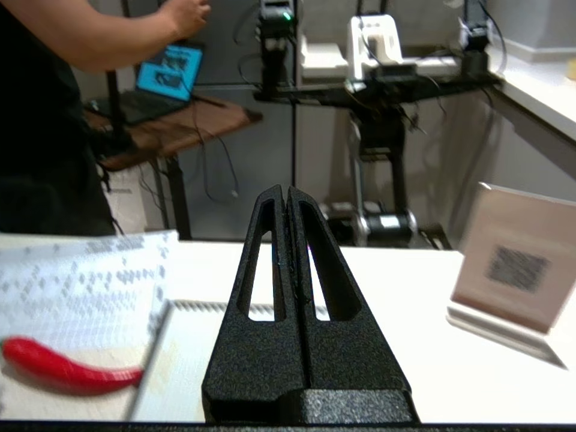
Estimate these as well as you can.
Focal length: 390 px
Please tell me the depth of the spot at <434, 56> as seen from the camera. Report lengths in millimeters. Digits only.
1582
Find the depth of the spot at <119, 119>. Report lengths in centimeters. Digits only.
92.0
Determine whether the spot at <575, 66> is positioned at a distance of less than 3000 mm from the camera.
Yes
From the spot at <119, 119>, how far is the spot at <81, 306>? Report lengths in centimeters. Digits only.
59.6
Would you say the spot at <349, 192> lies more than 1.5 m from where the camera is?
Yes
